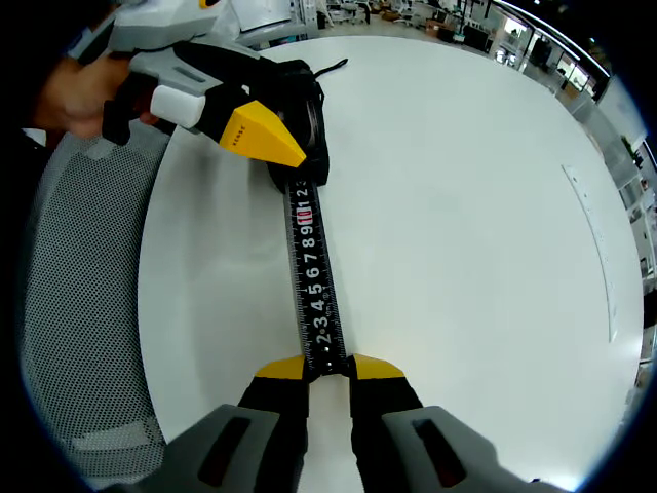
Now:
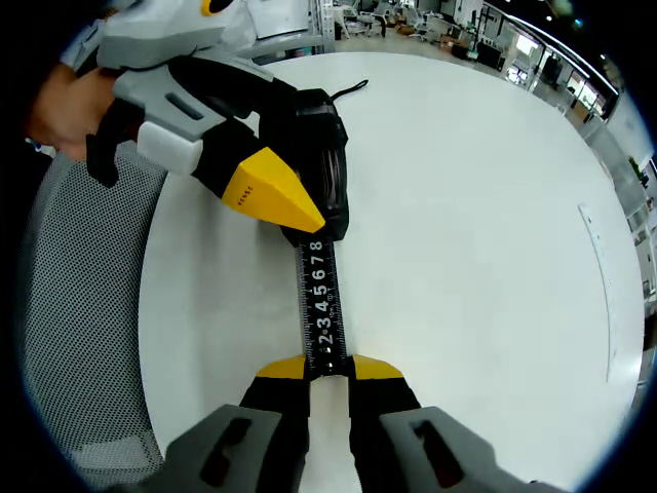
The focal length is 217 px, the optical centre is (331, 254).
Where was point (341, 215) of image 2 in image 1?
[321, 158]
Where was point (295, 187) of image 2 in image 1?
[279, 126]
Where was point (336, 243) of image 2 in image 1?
[320, 190]
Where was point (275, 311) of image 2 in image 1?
[266, 253]
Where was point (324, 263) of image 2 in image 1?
[309, 201]
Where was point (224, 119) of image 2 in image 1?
[221, 82]
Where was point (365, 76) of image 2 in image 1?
[347, 56]
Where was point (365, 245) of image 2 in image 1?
[348, 190]
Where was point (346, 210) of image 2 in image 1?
[326, 153]
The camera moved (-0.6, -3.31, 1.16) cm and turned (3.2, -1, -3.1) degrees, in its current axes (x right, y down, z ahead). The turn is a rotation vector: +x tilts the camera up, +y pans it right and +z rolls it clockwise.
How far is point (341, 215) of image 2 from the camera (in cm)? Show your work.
Same point in image 1: (321, 158)
Lens distortion: too large to triangulate
Depth ≈ 12.3 cm
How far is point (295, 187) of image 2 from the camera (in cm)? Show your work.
Same point in image 1: (279, 126)
Lens distortion: too large to triangulate
Depth ≈ 9.3 cm
